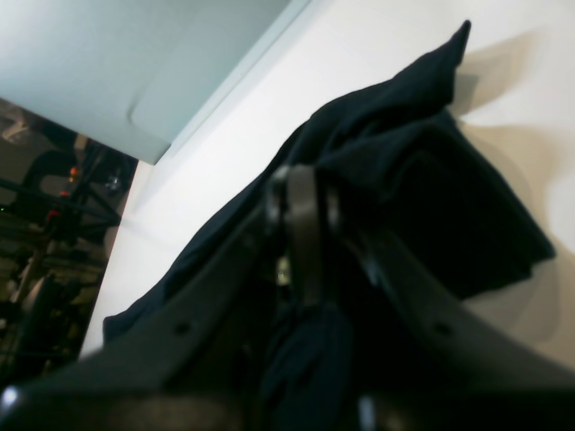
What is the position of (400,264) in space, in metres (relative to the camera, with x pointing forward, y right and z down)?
(0.073, 0.026, 0.011)

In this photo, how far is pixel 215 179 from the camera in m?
0.503

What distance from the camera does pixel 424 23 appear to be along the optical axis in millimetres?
283

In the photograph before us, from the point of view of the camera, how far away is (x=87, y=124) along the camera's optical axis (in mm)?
730

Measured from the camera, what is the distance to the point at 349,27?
1.245ft

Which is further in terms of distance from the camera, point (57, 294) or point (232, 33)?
point (57, 294)

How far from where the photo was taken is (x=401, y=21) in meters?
0.309

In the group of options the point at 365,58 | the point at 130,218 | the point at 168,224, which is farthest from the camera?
the point at 130,218

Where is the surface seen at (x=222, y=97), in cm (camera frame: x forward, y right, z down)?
(62.6, -11.9, -21.9)

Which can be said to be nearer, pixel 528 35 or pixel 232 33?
pixel 528 35

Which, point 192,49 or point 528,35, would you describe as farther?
point 192,49

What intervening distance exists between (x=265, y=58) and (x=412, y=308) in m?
0.555

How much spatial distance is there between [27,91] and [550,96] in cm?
83.0

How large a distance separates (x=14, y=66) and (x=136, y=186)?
330 mm

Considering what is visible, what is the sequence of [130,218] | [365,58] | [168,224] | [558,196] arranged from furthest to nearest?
[130,218], [168,224], [365,58], [558,196]

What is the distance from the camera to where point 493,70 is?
0.694 ft

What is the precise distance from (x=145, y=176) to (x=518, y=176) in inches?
32.64

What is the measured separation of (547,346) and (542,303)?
1.9 centimetres

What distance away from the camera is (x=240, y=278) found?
0.073m

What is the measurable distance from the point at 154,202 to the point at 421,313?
70.5 centimetres

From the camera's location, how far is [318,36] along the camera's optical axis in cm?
42.9

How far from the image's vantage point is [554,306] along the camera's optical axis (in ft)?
0.457

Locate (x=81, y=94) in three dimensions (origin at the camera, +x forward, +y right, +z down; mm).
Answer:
(675, -398, -236)
